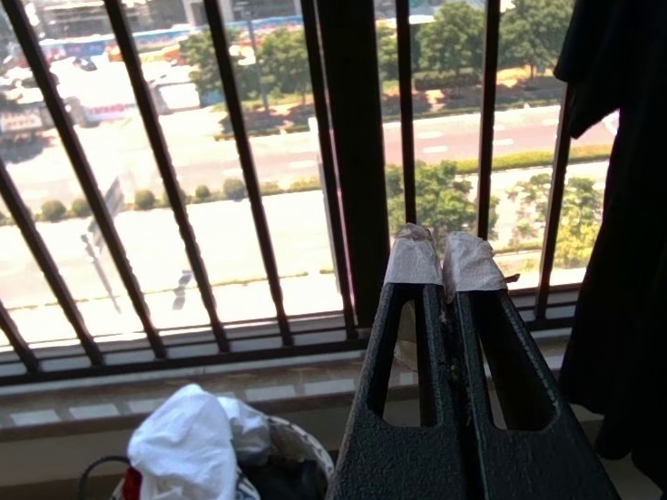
* **the point at [277, 491] depth from viewpoint (cm):** 88.5
* **the point at [316, 493] camera distance (cm):** 86.3
* **the point at [512, 73] distance to camera (cm):** 86.5
* **distance camera to the point at [369, 240] (cm):** 105.1
* **larger camera distance the point at [644, 90] or the point at [257, 49]:** point at [257, 49]
* **the point at [222, 447] camera range (cm):** 85.3
* **the point at [316, 493] distance from the point at [257, 49] (cm):** 64.9
